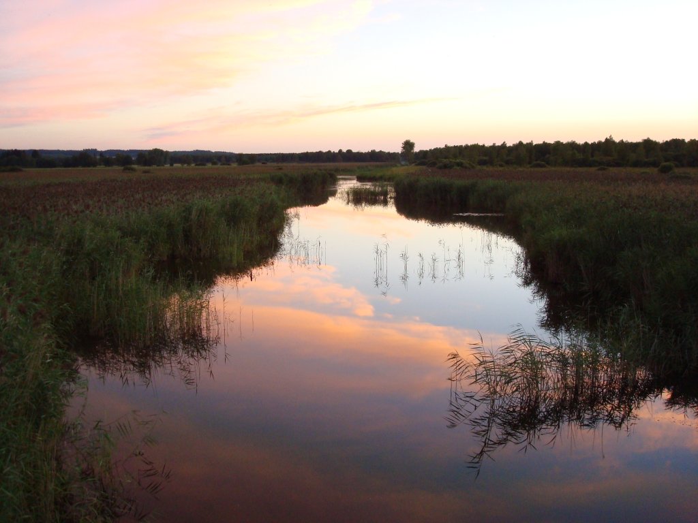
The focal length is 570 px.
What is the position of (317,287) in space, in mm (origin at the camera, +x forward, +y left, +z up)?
(12688, 695, -573)

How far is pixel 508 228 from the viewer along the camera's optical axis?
22000mm

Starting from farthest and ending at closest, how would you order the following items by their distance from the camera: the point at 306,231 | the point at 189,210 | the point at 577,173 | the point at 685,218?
the point at 577,173 > the point at 306,231 > the point at 189,210 > the point at 685,218

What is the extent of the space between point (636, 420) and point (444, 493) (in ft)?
8.62

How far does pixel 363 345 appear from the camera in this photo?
8.68m

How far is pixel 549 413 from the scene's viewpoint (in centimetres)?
622

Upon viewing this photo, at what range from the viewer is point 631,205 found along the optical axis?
13.1m

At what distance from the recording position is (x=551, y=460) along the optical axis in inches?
213

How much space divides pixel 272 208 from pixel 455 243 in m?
7.26

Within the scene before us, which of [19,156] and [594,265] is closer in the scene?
[594,265]

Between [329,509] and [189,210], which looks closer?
[329,509]

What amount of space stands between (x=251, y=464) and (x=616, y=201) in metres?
12.1

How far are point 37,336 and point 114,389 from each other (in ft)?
5.08

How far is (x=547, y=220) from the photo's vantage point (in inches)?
593

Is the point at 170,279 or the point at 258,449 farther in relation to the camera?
the point at 170,279

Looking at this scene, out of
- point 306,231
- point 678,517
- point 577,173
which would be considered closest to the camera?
point 678,517

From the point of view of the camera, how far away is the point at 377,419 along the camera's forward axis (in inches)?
245

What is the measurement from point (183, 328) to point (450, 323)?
442 centimetres

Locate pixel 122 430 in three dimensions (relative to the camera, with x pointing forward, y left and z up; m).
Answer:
(5.62, 2.25, -1.68)

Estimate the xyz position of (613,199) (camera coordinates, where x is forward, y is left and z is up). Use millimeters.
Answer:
(14930, -6969, 1628)

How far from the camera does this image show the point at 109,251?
1023 centimetres

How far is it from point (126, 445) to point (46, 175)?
40024 mm

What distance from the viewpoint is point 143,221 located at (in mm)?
13594
